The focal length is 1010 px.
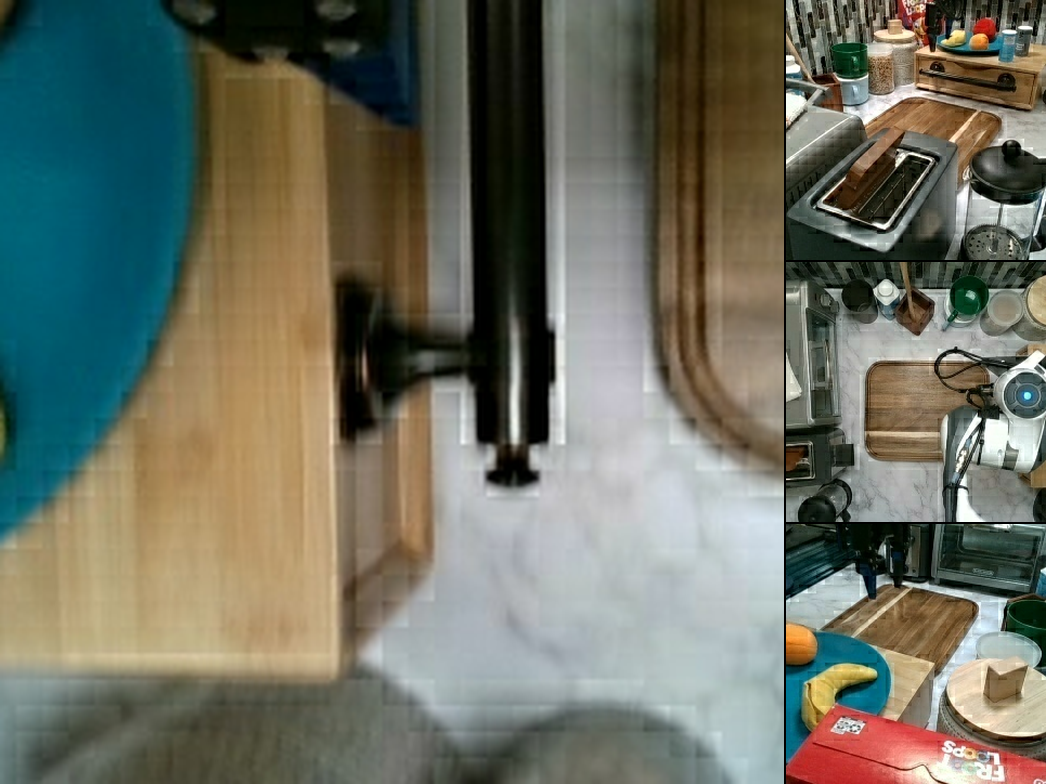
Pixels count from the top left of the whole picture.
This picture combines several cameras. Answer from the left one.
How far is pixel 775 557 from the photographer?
35.2cm

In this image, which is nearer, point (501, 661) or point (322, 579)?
point (322, 579)

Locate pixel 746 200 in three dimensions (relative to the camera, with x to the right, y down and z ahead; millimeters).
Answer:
(120, -65, 333)

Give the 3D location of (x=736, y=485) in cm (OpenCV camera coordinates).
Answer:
(12.3, 3.3, 35.4)

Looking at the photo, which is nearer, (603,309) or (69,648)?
(69,648)

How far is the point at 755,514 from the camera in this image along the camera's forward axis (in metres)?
0.353

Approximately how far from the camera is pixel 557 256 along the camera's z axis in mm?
365

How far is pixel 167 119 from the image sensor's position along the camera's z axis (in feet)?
0.774

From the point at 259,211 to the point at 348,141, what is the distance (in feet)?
0.168

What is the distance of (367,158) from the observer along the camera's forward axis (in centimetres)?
31.9

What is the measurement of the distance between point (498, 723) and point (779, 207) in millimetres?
214

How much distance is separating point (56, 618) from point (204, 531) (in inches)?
1.89

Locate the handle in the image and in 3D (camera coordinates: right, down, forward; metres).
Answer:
(511,230), at (0.033, -0.045, 0.279)

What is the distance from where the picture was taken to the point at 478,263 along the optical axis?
28.5 cm

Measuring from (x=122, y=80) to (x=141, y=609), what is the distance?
0.434 feet

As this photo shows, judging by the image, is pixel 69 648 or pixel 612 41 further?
pixel 612 41

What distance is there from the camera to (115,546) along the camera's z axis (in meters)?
0.268

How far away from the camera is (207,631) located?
263mm
